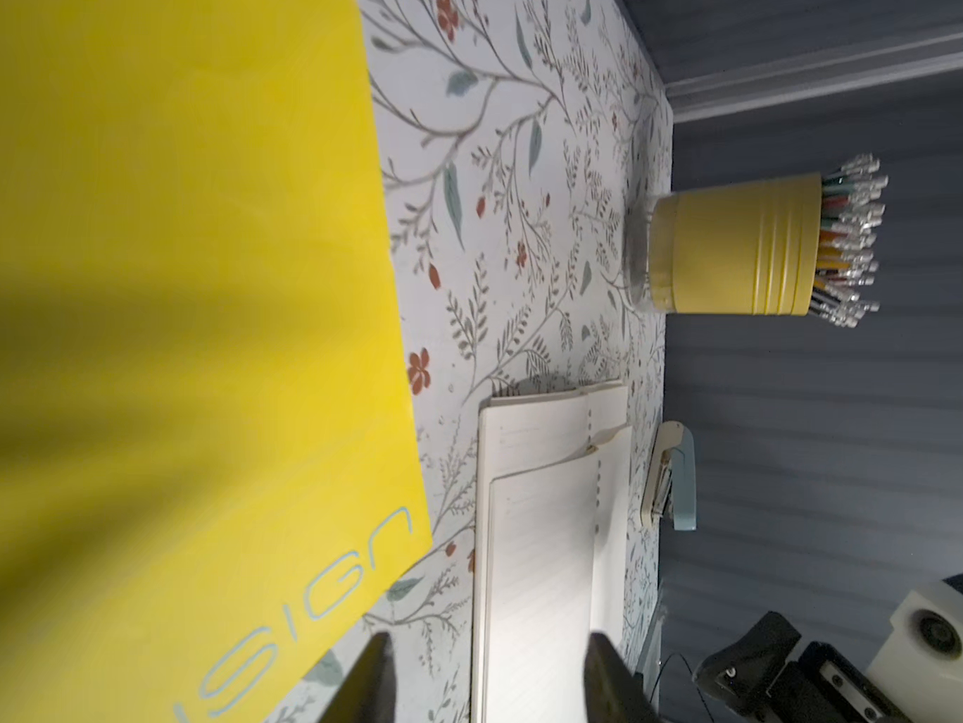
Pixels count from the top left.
**From the wrist camera's view, on which side of the gripper, right or left, could another object sit while sharing the closed yellow notebook's side?**
Left.

**Quick one, camera's view: which side of the closed yellow notebook is farther from the gripper, left or right?**
Left.

